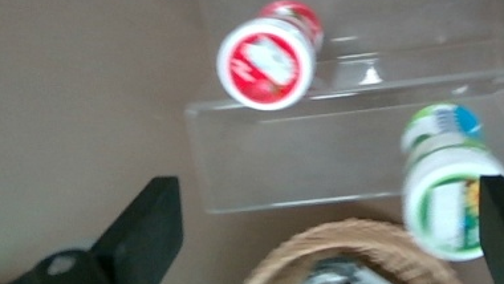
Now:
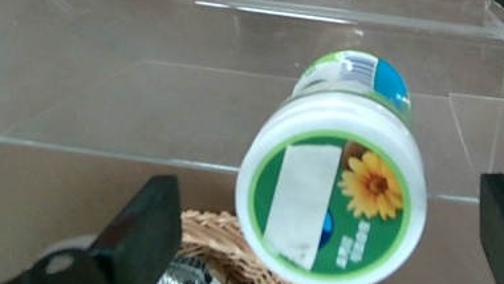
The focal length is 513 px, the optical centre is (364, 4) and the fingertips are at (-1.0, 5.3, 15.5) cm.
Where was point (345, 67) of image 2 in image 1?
[437, 120]
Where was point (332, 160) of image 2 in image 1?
[457, 190]
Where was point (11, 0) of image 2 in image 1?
[206, 124]
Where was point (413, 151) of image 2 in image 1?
[494, 163]
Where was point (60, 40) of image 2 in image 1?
[242, 141]
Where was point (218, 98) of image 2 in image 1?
[353, 153]
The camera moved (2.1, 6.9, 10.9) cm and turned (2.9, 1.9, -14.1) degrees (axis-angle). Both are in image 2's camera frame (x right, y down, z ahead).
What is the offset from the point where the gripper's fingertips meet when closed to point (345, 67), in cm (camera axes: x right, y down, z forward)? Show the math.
Match in image 1: (437, 120)
Lens distortion: small
Without the rotation = (437, 120) rotated by (-2.9, -1.9, 14.1) degrees = (387, 159)
Shift in y = 159 - 67 = 92 px
Pixels from centre = 159 - 4 = 155 px
Depth = (focal length * move down - pixels from centre * move ahead) / shift = (513 * 6.9 - 155 * 10.9) / 92 = (3539.7 - 1689.5) / 92 = 1850.2 / 92 = 20.1 cm
Right of the camera = (x - centre x) * depth / focal length = (345 - 364) * 20.1 / 513 = -0.7 cm
Down from the camera = (y - centre y) * depth / focal length = (67 - 4) * 20.1 / 513 = 2.5 cm
From the fingertips = (right, down, depth) - fingertips = (-0.7, 2.5, 20.1) - (-1.0, 5.3, 15.5) = (0.3, -2.8, 4.6) cm
Is that point where the fingertips would close? no
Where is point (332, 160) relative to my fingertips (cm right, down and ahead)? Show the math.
Match in image 1: (457, 190)
Lens distortion: small
Without the rotation = (457, 190) rotated by (-2.9, -1.9, 14.1) degrees = (389, 234)
Shift in y = 234 - 160 = 74 px
Pixels from centre = 234 - 4 = 230 px
Depth = (focal length * move down - pixels from centre * move ahead) / shift = (513 * 6.9 - 230 * 10.9) / 74 = (3539.7 - 2507) / 74 = 1032.7 / 74 = 14.0 cm
Right of the camera = (x - centre x) * depth / focal length = (332 - 364) * 14.0 / 513 = -0.9 cm
Down from the camera = (y - centre y) * depth / focal length = (160 - 4) * 14.0 / 513 = 4.3 cm
From the fingertips = (right, down, depth) - fingertips = (-0.9, 4.3, 14.0) - (-1.0, 5.3, 15.5) = (0.1, -1.0, -1.5) cm
Is that point where the fingertips would close? maybe
